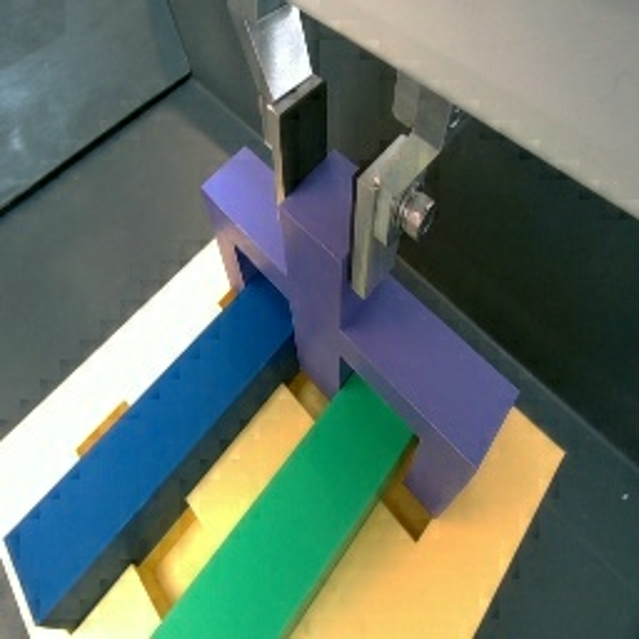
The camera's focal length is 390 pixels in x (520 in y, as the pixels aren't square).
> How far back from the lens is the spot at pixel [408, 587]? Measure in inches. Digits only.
7.0
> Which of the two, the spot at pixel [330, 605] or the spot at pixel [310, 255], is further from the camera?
spot at pixel [330, 605]
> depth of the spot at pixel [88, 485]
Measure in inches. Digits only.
7.1
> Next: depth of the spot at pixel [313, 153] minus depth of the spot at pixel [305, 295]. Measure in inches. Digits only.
-0.9
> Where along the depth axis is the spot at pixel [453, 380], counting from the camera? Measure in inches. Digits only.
6.0
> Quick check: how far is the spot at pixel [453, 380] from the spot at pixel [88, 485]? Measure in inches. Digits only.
6.6
